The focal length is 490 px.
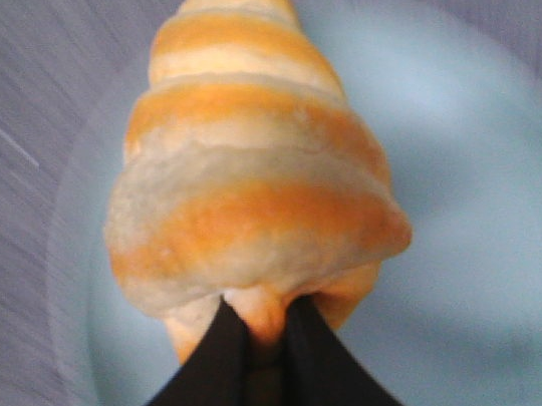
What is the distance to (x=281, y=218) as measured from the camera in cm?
10.5

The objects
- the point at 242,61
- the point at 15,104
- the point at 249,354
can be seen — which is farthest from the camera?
the point at 15,104

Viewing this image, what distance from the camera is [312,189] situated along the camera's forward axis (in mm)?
110

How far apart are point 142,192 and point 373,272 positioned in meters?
0.06

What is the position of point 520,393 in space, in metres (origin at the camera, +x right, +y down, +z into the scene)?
(0.096, 0.073, 0.192)

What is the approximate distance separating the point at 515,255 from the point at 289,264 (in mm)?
140

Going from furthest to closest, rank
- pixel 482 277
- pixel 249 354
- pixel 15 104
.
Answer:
pixel 15 104, pixel 482 277, pixel 249 354

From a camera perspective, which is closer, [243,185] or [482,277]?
[243,185]

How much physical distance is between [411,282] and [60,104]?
18.8cm

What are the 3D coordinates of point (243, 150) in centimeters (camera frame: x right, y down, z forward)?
(-0.6, -1.2, 11.3)

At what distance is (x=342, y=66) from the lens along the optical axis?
231mm

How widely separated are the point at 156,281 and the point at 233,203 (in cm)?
2.8

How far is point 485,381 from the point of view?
0.20 meters

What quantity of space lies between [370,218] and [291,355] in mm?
41

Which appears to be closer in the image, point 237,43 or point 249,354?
point 249,354

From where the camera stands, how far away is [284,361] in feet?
0.32

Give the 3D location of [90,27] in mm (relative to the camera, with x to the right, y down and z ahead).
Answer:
(-96, -93, 261)

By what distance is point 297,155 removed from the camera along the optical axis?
0.11m

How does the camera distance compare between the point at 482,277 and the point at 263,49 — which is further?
the point at 482,277

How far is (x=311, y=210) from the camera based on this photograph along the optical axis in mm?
108

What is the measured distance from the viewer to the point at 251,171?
110 millimetres

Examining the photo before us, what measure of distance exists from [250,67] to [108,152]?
0.366 ft

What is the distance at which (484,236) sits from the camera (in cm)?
21.1
